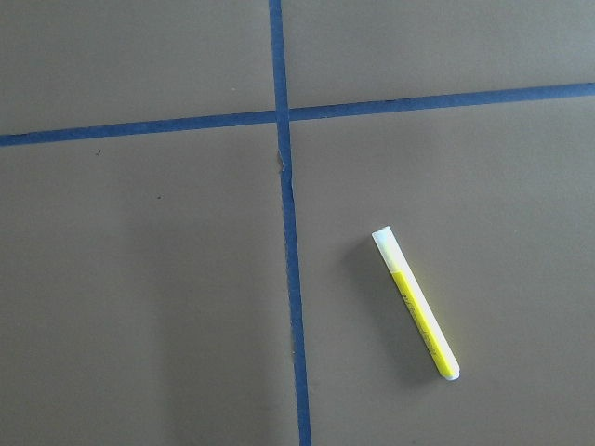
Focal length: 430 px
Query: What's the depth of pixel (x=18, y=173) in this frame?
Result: The camera is 37.0 cm from pixel (x=18, y=173).
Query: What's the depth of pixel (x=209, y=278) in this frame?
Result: The camera is 36.3 cm from pixel (x=209, y=278).
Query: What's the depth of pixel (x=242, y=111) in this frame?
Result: The camera is 35.9 cm from pixel (x=242, y=111).
